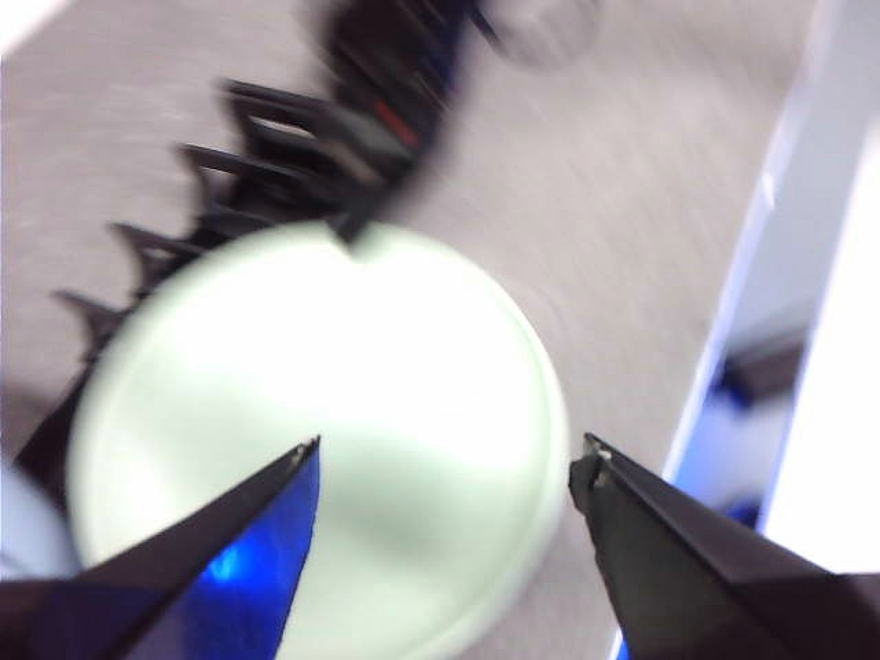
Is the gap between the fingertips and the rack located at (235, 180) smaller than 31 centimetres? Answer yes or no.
no

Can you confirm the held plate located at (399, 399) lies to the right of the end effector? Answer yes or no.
no

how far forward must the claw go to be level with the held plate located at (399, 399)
14.6 centimetres

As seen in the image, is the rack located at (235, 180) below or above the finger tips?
above

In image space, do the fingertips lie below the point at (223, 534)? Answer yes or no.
no

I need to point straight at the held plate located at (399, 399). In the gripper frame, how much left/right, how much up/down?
2.4 centimetres left, then 6.0 centimetres down

